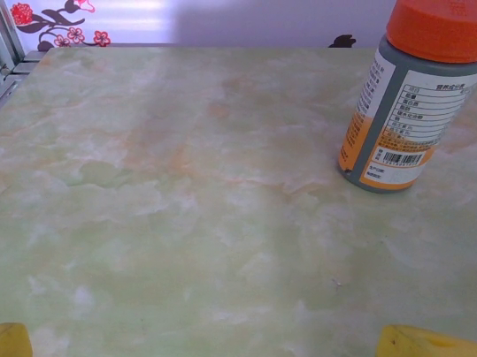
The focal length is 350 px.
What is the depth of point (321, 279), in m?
0.190
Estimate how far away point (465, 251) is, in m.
0.198
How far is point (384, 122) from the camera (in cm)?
19.4
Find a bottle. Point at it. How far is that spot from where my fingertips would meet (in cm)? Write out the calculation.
Where the fingertips would meet: pixel (202, 320), depth: about 9.5 cm
Bottle: pixel (406, 97), depth: about 17.8 cm
Forward = object depth - fingertip depth = 17.8 - 9.5 = 8.3 cm
Right of the fingertips: about 10.7 cm
Down from the fingertips: about -8.9 cm
Distance = sqrt(forward^2 + right^2 + down^2) = sqrt(8.3^2 + 10.7^2 + (-8.9)^2) = 16.2 cm
